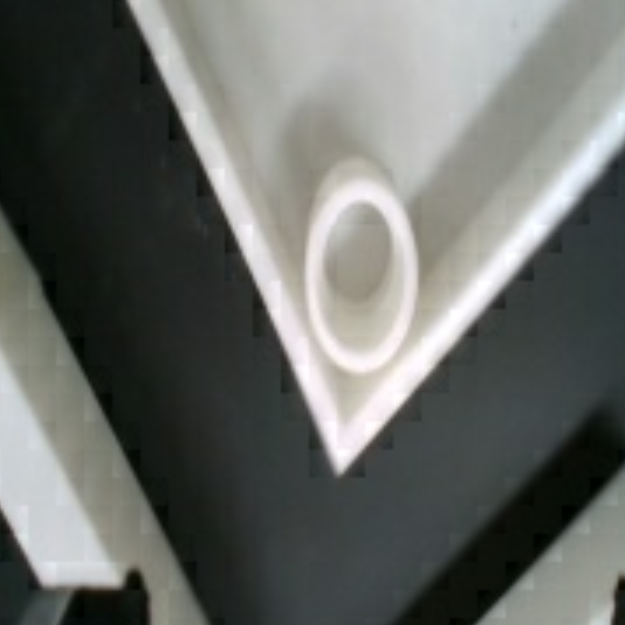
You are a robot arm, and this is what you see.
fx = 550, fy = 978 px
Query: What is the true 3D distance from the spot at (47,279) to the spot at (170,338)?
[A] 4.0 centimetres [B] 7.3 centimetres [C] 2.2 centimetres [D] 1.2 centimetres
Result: A
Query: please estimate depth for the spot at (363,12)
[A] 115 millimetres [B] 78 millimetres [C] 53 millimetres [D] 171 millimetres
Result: D
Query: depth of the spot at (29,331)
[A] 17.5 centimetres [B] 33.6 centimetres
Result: A
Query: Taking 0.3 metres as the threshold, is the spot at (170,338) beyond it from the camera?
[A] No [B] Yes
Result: A
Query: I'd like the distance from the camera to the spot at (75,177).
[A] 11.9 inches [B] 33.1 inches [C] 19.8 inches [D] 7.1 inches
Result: D
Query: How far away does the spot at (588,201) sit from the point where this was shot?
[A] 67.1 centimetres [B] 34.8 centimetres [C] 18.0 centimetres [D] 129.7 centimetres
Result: C
